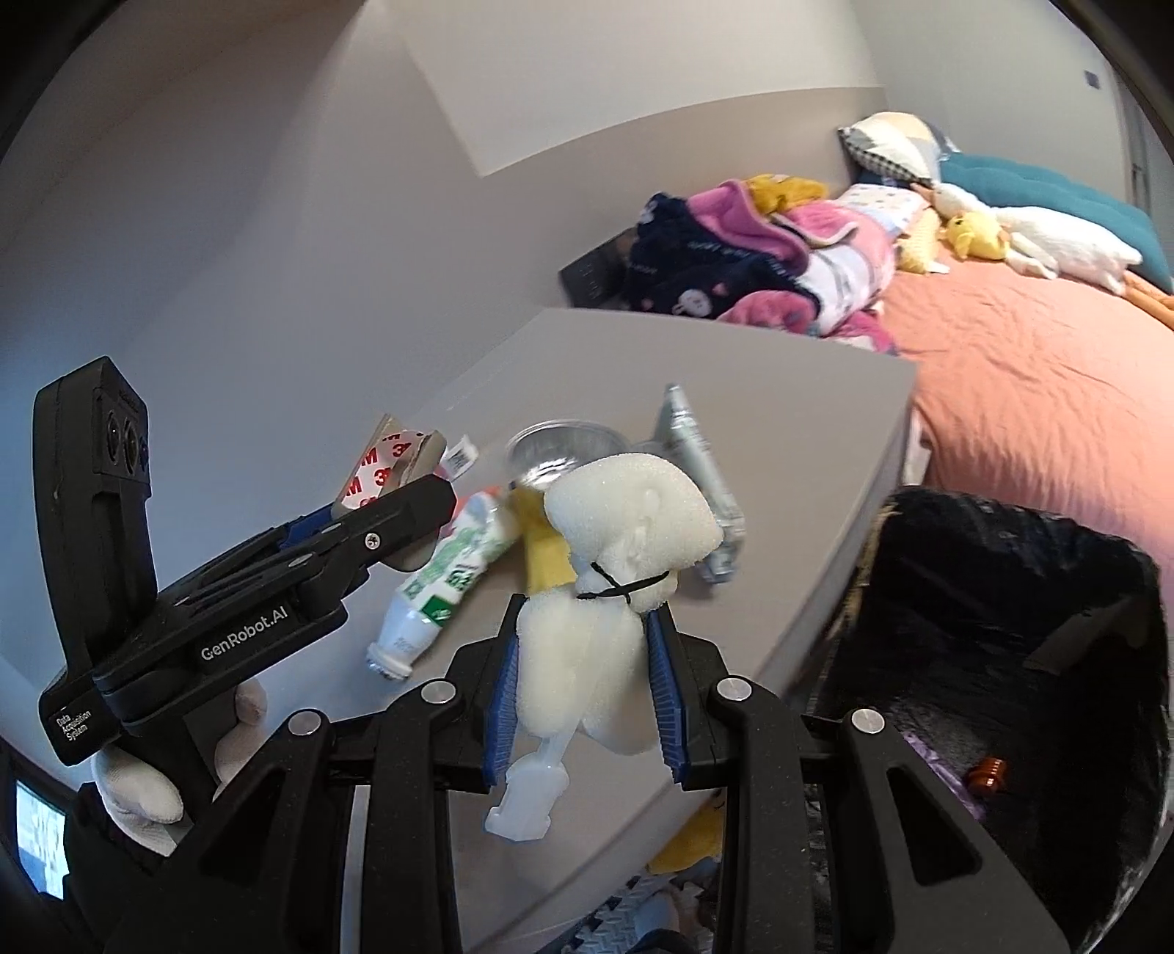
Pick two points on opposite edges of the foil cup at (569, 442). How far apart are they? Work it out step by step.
Real span: about 7.1 cm
Edges: (510, 470), (606, 426)
Apparent span = sqrt((606 - 510)^2 + (470 - 426)^2) = 106 px
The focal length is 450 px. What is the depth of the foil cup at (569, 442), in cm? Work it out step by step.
Distance = focal length * real span / apparent span = 450 * 7.1 / 106 = 30.1 cm
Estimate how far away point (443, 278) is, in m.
0.501
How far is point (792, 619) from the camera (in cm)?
20.8
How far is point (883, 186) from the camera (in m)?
1.029
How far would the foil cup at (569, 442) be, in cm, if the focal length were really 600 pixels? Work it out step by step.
Distance = focal length * real span / apparent span = 600 * 7.1 / 106 = 40.2 cm
